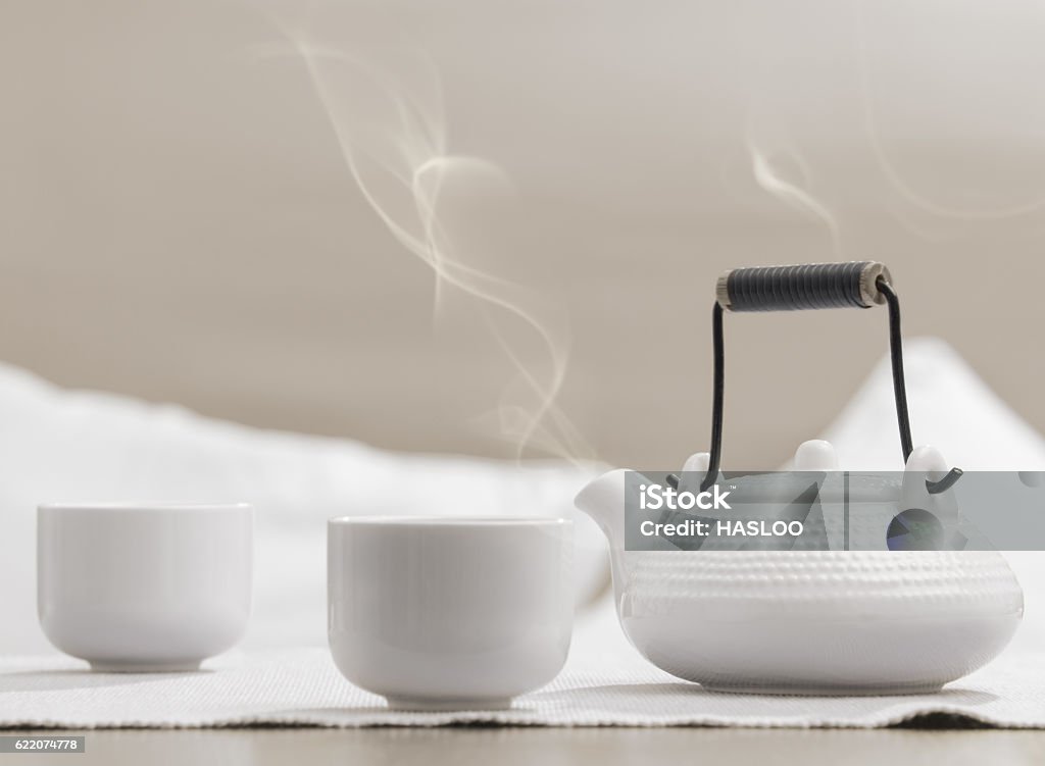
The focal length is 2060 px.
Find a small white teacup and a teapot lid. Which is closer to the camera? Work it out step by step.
Small white teacup: at (450, 606), depth: about 65.4 cm
Teapot lid: at (806, 479), depth: about 72.7 cm
Compare the depths: 65.4 < 72.7
Answer: small white teacup
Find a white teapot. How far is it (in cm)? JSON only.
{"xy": [810, 602], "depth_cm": 69.8}
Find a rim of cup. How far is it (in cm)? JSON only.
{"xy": [449, 521], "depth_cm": 66.5}
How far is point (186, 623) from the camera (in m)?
0.819
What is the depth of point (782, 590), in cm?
70.2
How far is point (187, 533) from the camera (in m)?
0.819
